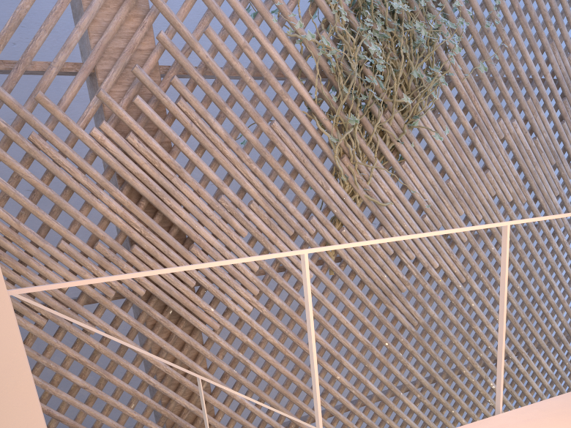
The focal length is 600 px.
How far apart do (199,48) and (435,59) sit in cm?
132

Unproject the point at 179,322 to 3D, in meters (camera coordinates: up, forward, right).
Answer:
(-0.44, 2.65, -0.46)

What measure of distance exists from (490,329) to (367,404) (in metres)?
1.03

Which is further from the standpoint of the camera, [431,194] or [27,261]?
[431,194]

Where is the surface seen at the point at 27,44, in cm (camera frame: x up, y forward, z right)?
(81, 388, -136)

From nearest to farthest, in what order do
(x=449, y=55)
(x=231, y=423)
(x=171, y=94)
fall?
(x=231, y=423) → (x=449, y=55) → (x=171, y=94)

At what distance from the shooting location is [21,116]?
234cm

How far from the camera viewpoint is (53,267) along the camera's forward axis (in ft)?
7.64

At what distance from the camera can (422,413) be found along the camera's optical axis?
337cm

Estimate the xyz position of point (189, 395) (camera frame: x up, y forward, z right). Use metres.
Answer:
(-0.77, 2.67, -0.44)

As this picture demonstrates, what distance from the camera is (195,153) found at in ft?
8.78

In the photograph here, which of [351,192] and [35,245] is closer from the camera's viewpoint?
[35,245]

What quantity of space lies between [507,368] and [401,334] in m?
1.00

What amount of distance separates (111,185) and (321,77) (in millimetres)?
1155

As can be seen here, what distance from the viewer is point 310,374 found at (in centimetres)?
294

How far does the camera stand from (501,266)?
5.16 ft

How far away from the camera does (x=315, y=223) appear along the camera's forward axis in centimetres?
298

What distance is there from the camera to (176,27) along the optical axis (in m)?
2.67

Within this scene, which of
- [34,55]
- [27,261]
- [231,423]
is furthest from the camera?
[231,423]

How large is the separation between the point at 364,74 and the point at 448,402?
5.95 feet

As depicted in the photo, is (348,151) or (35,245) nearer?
(35,245)

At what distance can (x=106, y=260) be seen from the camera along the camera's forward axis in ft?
8.00

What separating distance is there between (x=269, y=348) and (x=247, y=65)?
69.7 inches
